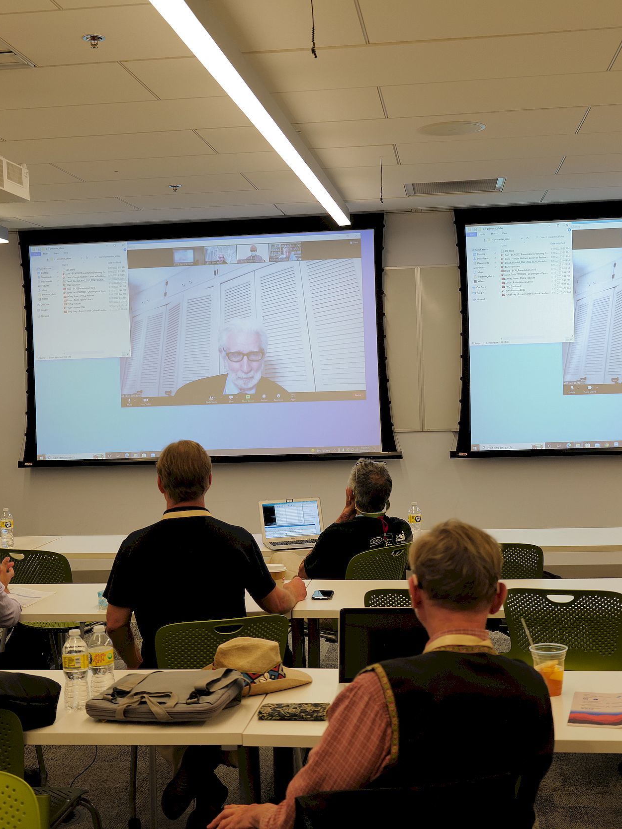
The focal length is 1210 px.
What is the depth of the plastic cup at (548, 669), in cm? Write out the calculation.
Endpoints: (550, 643), (550, 696)
Physical size ≈ 13.8 cm
Size in the image = 696 − 643 = 53 px
Depth = focal length × physical size / size in the image = 1210 × 13.8 / 53 = 315.1 cm
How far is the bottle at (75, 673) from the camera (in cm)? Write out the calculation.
Endpoints: (75, 628), (75, 709)
Physical size ≈ 20.9 cm
Size in the image = 709 − 628 = 81 px
Depth = focal length × physical size / size in the image = 1210 × 20.9 / 81 = 312.2 cm
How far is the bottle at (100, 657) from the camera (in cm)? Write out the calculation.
Endpoints: (100, 625), (101, 693)
Physical size ≈ 17.9 cm
Size in the image = √((101 − 100)² + (693 − 625)²) = 68 px
Depth = focal length × physical size / size in the image = 1210 × 17.9 / 68 = 318.5 cm
